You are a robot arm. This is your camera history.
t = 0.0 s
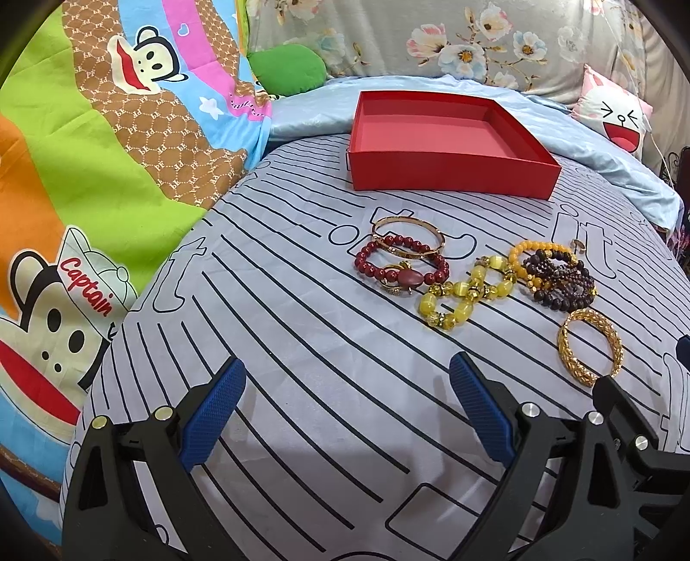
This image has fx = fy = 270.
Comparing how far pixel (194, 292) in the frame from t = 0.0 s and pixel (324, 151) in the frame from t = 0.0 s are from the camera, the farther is pixel (324, 151) in the frame from t = 0.0 s.
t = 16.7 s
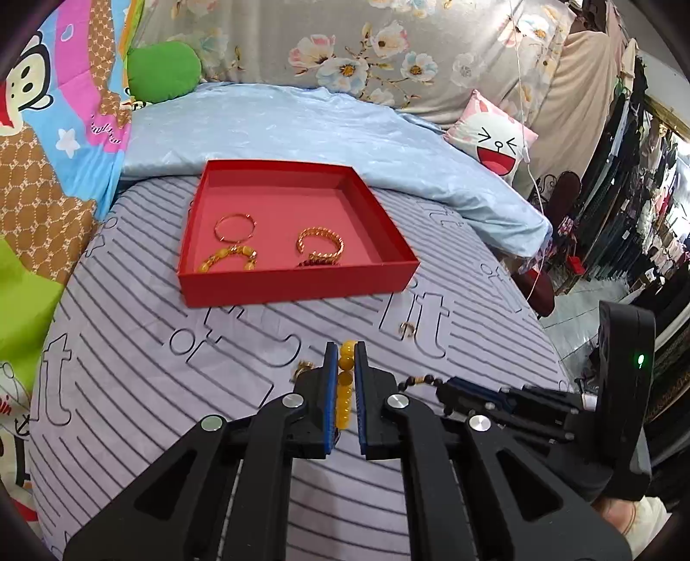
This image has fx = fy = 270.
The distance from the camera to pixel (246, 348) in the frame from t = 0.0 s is 6.0 inches.
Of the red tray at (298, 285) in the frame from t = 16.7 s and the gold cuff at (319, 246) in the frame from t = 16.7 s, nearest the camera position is the red tray.
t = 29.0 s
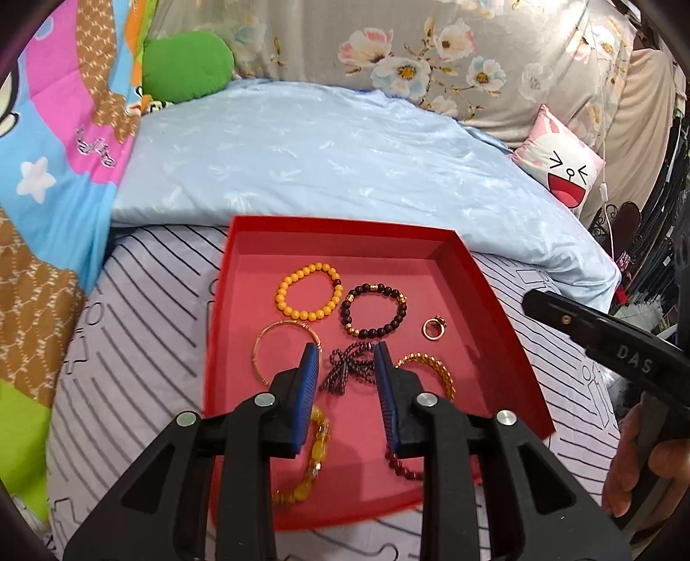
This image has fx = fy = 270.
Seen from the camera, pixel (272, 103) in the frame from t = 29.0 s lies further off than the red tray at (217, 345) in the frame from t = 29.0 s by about 15.9 inches.
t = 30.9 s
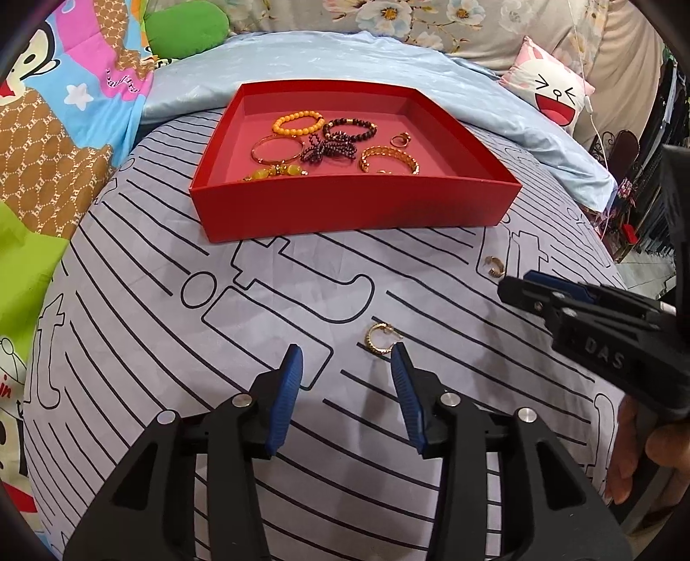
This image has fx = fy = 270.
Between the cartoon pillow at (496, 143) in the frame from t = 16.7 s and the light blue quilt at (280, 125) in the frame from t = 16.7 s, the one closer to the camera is the light blue quilt.
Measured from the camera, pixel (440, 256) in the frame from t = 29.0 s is 12.0 inches away.
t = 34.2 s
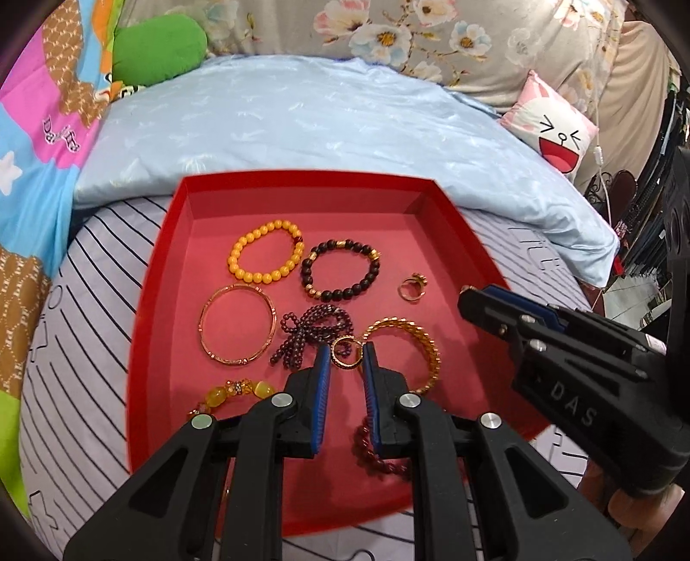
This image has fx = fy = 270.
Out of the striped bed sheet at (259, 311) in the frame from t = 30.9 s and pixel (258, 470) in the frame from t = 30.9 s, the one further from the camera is the striped bed sheet at (259, 311) in the frame from t = 30.9 s.
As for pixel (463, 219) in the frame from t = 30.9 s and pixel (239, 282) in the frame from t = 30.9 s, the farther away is pixel (463, 219) in the frame from t = 30.9 s.
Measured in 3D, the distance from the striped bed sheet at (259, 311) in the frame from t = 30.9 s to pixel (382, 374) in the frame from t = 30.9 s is 3.1 inches.
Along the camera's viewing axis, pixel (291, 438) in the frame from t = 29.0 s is 2.5 inches out.
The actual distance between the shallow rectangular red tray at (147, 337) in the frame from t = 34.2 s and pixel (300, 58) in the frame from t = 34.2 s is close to 36.3 inches.
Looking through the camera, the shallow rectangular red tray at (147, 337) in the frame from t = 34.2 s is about 4.5 inches away.
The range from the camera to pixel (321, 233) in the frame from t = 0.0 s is 8.8 inches.
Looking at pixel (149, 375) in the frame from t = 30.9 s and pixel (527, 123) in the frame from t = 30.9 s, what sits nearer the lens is pixel (149, 375) in the frame from t = 30.9 s.
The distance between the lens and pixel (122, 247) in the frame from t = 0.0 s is 8.7 inches.
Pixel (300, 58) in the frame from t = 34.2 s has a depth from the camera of 25.1 inches.
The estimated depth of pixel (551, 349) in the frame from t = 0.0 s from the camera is 4.9 inches.
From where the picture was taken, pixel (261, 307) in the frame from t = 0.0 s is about 6.9 inches away.
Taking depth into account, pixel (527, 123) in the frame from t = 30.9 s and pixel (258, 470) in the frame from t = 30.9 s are 26.9 inches apart.
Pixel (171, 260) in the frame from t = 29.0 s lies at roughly 9.2 inches from the camera.
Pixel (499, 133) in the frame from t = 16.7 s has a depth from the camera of 35.0 inches.
